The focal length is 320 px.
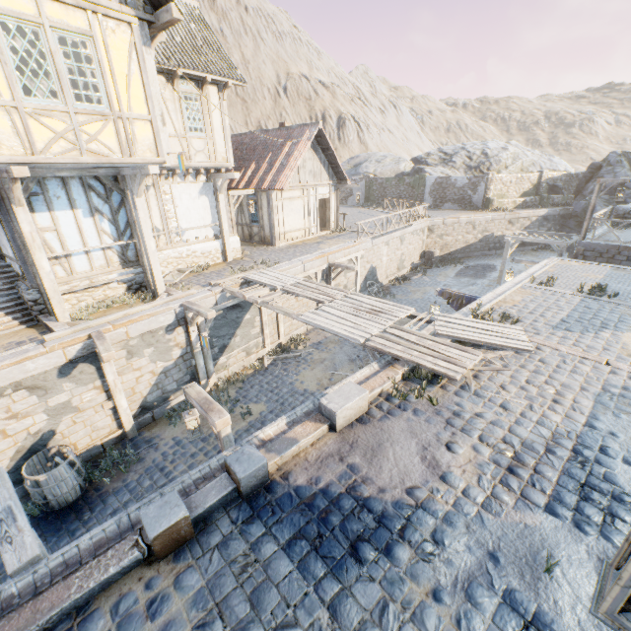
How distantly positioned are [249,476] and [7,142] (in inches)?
306

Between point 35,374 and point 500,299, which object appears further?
point 500,299

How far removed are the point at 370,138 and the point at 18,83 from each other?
2592 inches

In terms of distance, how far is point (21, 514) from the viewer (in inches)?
146

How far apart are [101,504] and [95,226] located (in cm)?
750

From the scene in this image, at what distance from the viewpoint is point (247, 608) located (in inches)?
116

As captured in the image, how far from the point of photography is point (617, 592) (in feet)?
4.17

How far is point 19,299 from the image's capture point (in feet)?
29.8

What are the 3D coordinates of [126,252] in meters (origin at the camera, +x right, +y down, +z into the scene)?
(-6.11, -2.03, 10.21)

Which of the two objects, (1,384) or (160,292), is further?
(160,292)

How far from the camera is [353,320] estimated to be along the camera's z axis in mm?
7848

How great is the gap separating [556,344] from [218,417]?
7.32 meters

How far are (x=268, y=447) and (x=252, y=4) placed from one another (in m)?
107

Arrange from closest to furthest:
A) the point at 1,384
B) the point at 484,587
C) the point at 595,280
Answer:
the point at 484,587
the point at 1,384
the point at 595,280

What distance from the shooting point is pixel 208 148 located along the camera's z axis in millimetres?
12500

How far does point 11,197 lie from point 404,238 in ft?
65.3

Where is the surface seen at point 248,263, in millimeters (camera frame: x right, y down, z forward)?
(-3008, -2339, 14258)

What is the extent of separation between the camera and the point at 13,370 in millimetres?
6902

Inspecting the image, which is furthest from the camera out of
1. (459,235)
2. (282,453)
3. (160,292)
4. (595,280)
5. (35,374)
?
(459,235)

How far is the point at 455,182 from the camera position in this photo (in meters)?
30.1

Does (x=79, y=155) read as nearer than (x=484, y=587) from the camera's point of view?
No

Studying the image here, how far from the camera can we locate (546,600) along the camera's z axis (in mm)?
2926

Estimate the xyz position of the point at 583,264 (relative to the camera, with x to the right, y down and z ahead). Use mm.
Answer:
(10818, -2052, 12750)
